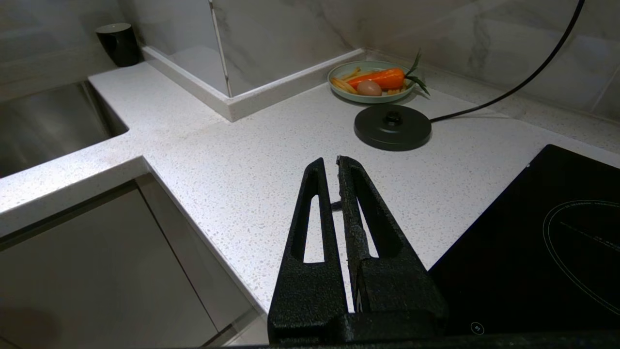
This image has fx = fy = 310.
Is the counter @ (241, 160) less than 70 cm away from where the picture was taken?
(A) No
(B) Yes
(B)

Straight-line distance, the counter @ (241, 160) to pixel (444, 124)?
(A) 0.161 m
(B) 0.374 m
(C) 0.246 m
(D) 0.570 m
(B)

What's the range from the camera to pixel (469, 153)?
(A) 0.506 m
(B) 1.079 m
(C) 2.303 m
(A)

